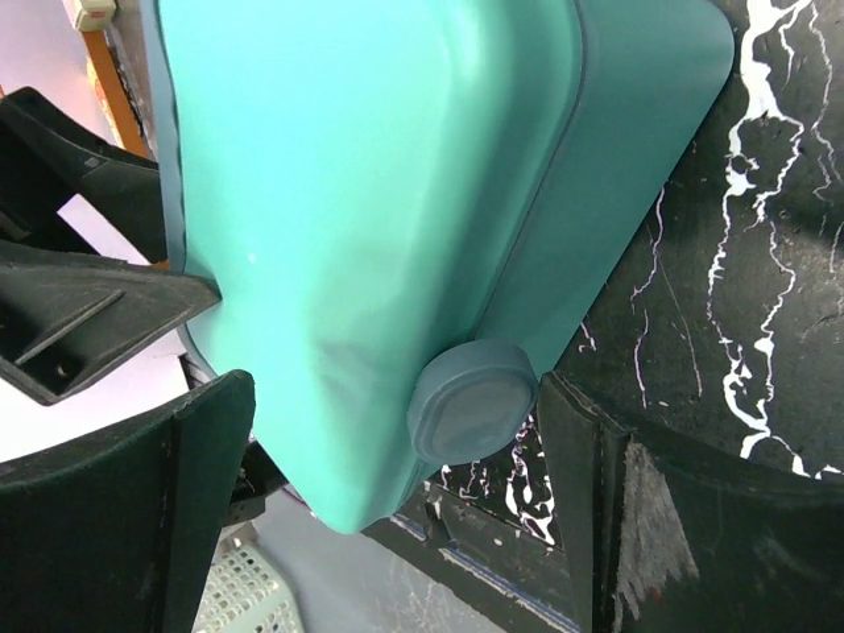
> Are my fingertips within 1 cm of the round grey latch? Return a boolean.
False
